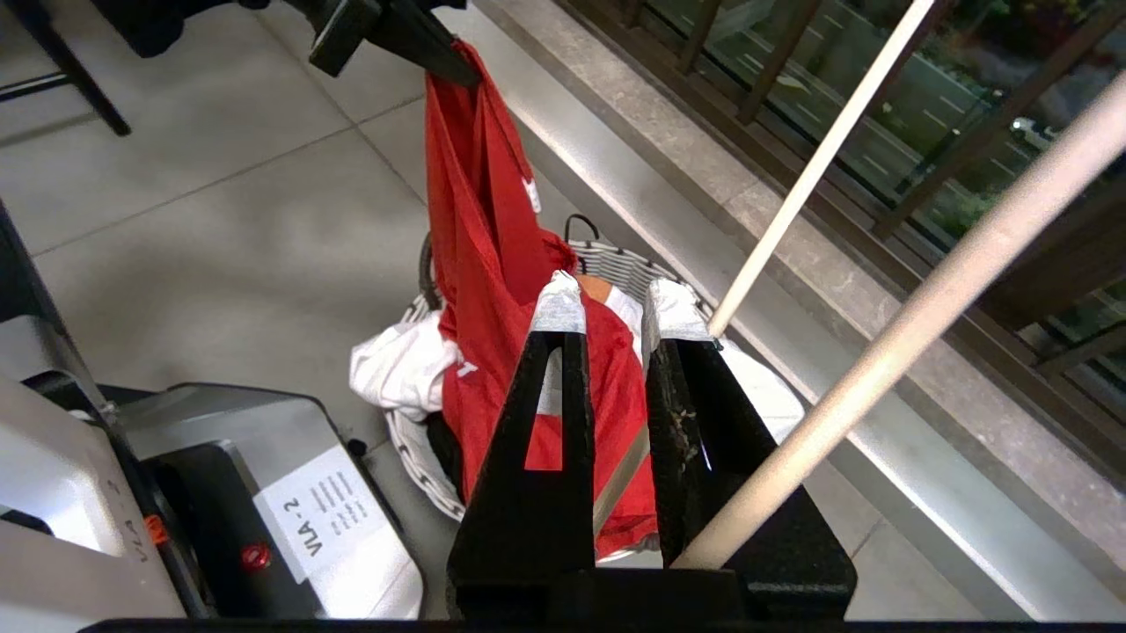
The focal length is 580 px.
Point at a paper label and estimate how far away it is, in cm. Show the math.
Position in the image: (318, 508)
Opposite edges: (294, 471), (344, 554)
Apparent size = sqrt((344 - 294)^2 + (554 - 471)^2) = 97 px
True size: about 10.1 cm
Depth = focal length * true size / apparent size = 580 * 10.1 / 97 = 60.4 cm
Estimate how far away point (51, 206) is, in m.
0.969
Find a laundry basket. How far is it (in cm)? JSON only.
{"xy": [608, 262], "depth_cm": 69.8}
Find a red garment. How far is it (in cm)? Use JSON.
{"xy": [498, 258], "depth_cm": 42.5}
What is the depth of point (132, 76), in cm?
112.4
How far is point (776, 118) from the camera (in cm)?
84.2
